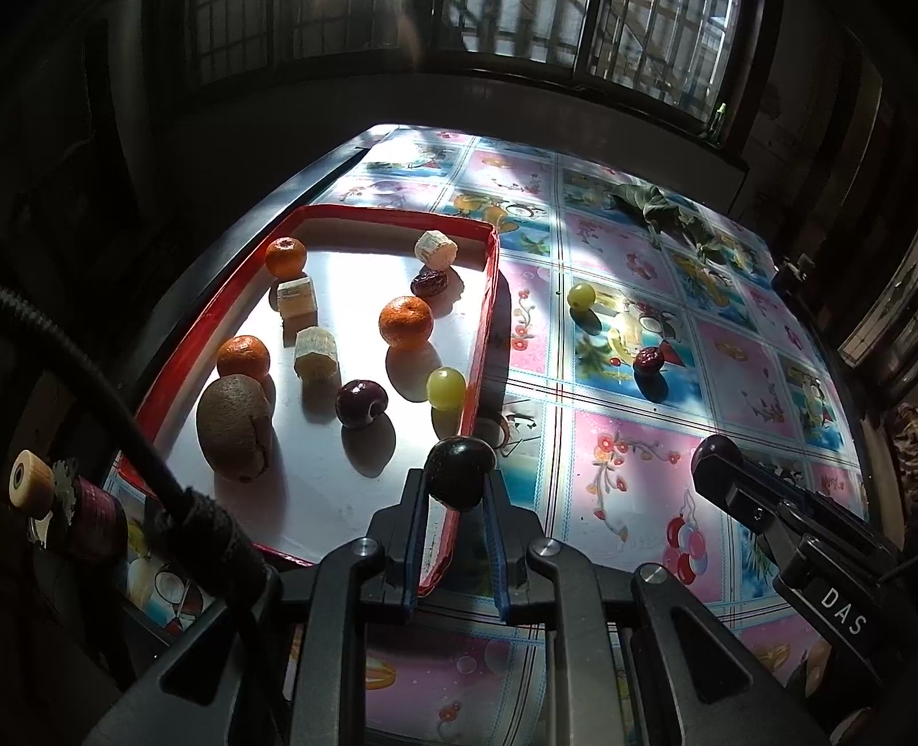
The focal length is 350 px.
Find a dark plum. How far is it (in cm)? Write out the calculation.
Location: (461, 470)
Edge pixels: (444, 505), (471, 436)
Span in pixels = √((471 − 444)² + (505 − 436)²) = 74 px
Actual span ≈ 2.6 cm
Depth = focal length × actual span ÷ span in pixels = 350 × 2.6 ÷ 74 = 12.3 cm
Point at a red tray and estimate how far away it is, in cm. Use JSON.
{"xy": [485, 322], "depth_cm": 22.6}
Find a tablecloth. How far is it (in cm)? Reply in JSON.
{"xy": [630, 459], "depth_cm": 20.8}
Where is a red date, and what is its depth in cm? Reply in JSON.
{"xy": [648, 360], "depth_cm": 23.6}
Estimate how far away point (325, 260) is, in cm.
29.0
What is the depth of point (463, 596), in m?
0.155
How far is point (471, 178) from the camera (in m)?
0.426
